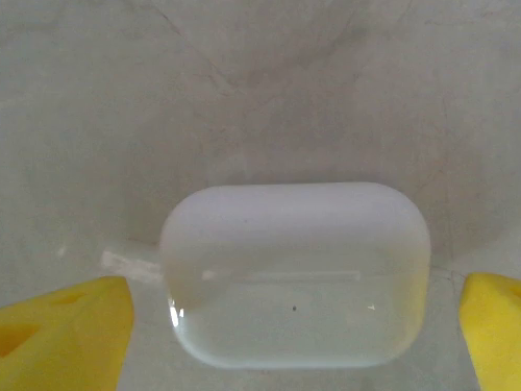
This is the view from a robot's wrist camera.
(1) Please work out how wide the white case seen at (x=293, y=271) is.
Solution: 0.058 m.
(2) Depth of the white case seen at (x=293, y=271) from the viewer?
Solution: 0.086 m.
